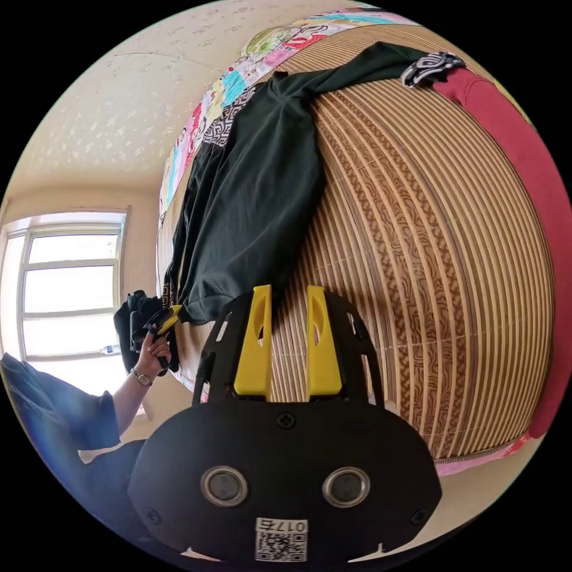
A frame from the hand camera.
<question>What's the camera depth reading for point <145, 226>?</question>
<answer>119.3 centimeters.</answer>
<question>how far apart point <152, 180> and point <145, 226></question>
<answer>52.2 centimeters.</answer>
<question>How far from the camera would you say point <136, 254> is?</question>
<answer>112.9 centimeters.</answer>
<question>What's the length of the vector from point <136, 254> to point <152, 266>?</question>
<answer>19.0 centimeters.</answer>
